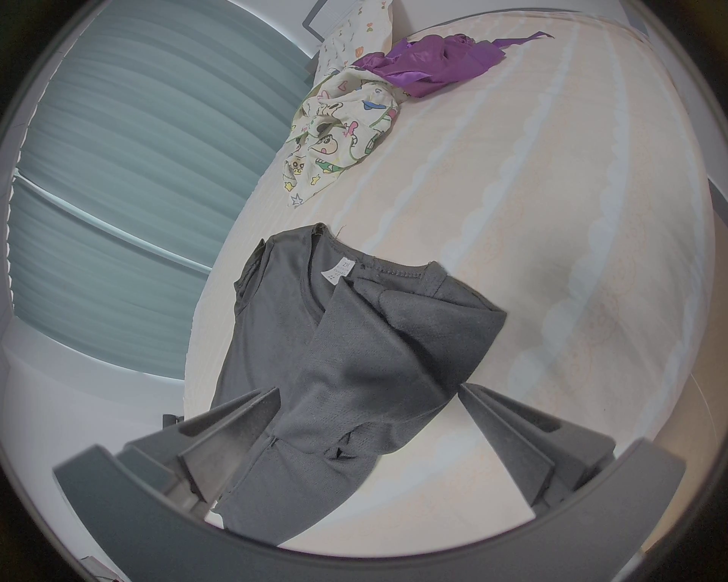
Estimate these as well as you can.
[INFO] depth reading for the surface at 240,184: 118.0 centimetres.
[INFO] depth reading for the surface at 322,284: 20.3 centimetres.
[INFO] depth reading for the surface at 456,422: 9.0 centimetres.
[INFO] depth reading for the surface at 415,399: 10.3 centimetres.
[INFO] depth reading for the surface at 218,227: 125.0 centimetres.
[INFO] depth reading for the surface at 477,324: 9.6 centimetres.
